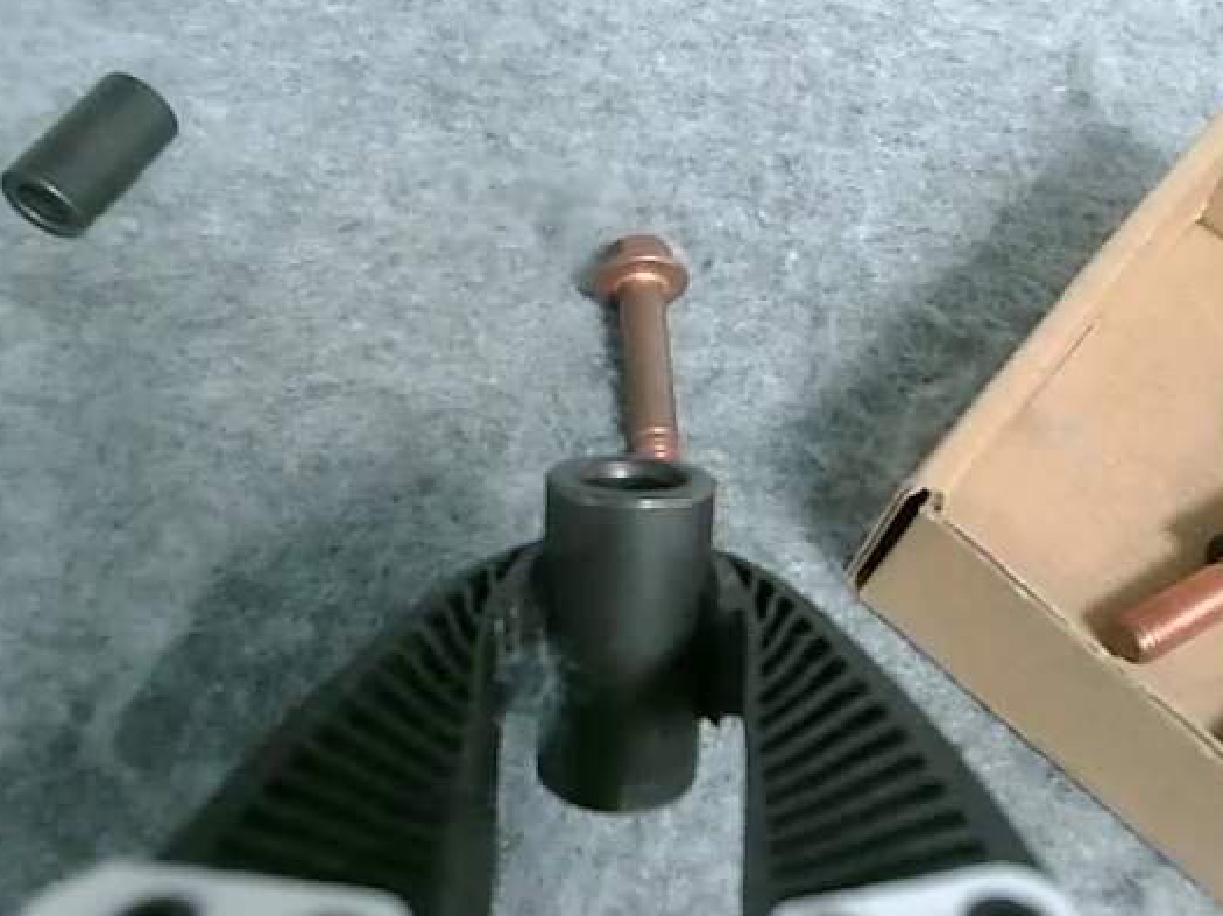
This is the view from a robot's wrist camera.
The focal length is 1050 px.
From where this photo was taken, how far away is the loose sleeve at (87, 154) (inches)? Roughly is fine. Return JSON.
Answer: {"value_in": 8}
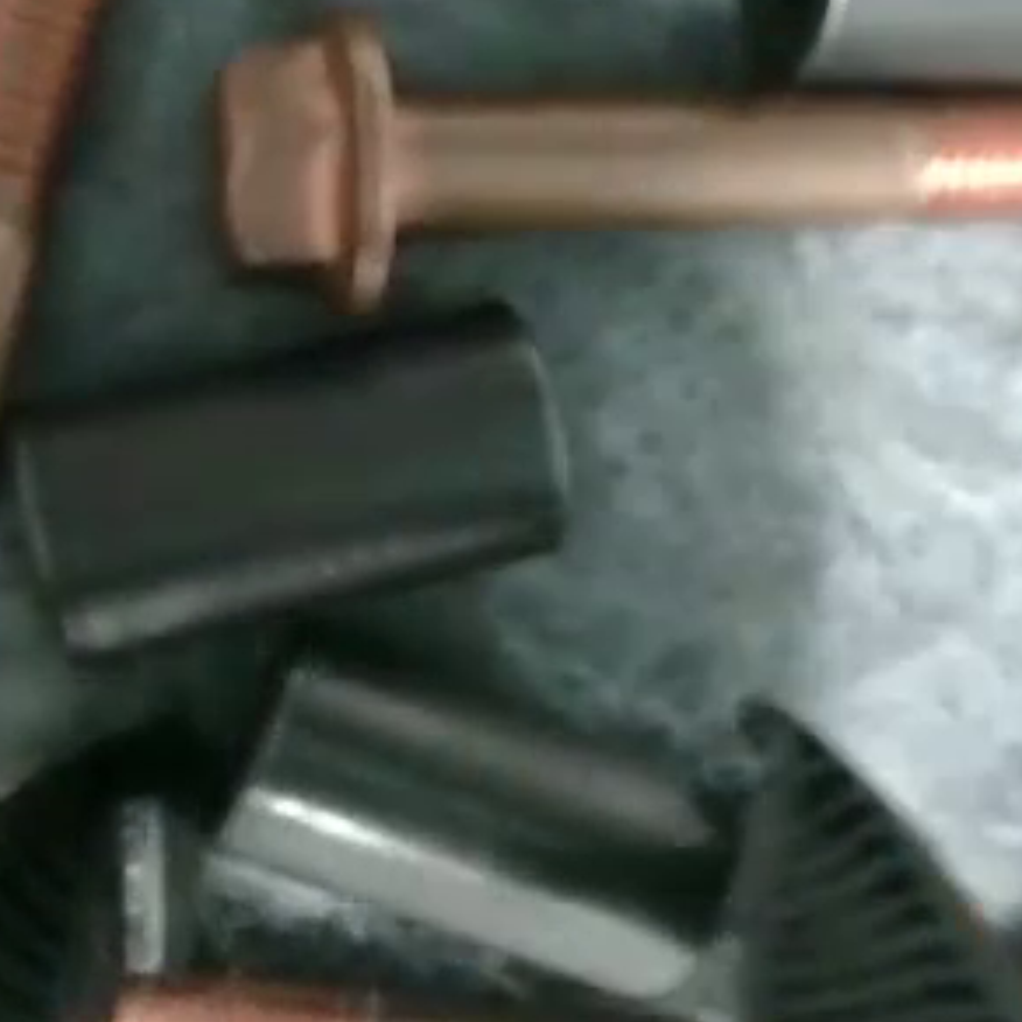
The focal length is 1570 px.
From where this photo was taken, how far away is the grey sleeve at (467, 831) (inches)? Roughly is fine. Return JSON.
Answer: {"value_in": 4}
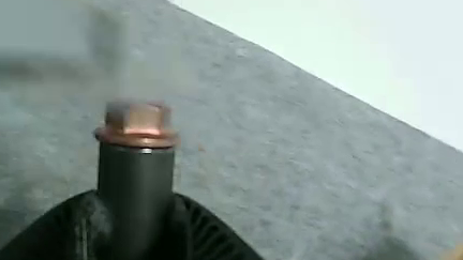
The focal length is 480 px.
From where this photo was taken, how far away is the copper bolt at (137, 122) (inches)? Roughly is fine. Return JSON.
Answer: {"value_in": 5}
